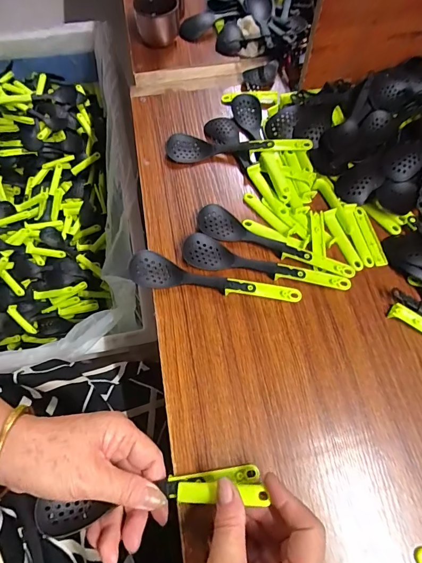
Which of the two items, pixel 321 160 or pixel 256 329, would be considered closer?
pixel 256 329

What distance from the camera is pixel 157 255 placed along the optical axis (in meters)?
0.38

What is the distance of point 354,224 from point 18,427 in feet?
1.25

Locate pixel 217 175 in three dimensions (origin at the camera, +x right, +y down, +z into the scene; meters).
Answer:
(0.008, -0.133, 0.446)

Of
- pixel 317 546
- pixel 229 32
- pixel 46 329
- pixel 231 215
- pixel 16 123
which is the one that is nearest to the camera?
pixel 317 546

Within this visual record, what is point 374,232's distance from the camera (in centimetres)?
40.8

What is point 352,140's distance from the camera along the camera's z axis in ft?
1.45

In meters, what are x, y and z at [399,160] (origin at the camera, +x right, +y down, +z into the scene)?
(0.224, -0.142, 0.420)

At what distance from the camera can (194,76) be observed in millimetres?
524

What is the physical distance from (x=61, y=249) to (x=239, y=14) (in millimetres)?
554

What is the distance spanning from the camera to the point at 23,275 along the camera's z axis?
753 mm

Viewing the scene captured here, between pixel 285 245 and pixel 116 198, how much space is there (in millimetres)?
436

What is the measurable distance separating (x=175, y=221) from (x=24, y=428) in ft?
0.83

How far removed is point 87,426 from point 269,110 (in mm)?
442

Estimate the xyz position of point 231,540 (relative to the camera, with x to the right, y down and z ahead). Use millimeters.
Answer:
(14, 176, 241)

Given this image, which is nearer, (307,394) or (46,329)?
(307,394)

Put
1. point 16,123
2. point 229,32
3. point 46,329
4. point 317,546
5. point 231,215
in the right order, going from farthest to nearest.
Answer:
point 16,123
point 46,329
point 229,32
point 231,215
point 317,546

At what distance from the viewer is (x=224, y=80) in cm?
52.4

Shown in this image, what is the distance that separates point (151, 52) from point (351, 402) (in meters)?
0.56

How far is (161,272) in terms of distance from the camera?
0.38 meters

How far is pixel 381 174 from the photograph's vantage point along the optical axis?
422mm

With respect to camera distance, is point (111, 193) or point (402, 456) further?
point (111, 193)

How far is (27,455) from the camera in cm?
25.1
